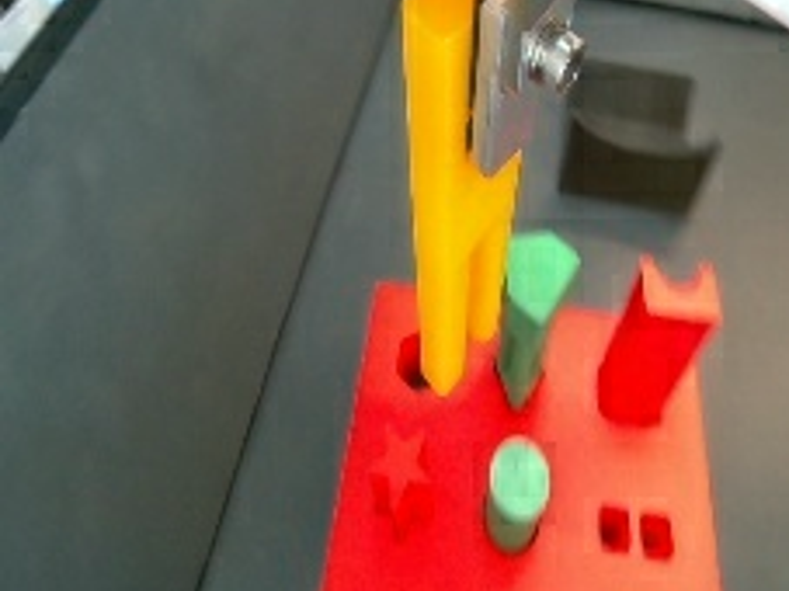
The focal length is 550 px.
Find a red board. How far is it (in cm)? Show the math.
Pixel: (623, 568)
Edge pixels: (345, 474), (707, 474)
Apparent size = 707 − 345 = 362 px
Actual size ≈ 22.8 cm
Depth = focal length × actual size / apparent size = 550 × 22.8 / 362 = 34.6 cm
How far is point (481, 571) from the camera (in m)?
0.32
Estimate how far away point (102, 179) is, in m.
0.36
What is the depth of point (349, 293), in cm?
46.3
